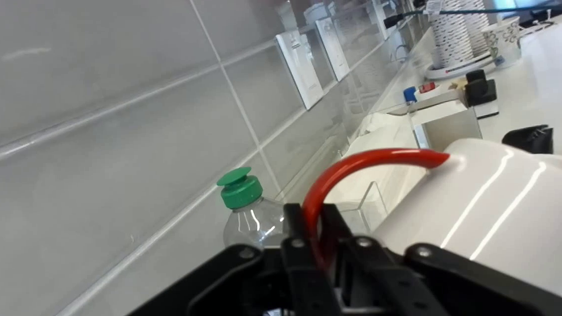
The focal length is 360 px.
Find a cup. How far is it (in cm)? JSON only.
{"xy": [501, 34], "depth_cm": 96.5}
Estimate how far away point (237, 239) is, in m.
0.265
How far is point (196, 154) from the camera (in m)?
0.354
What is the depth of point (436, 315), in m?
0.084
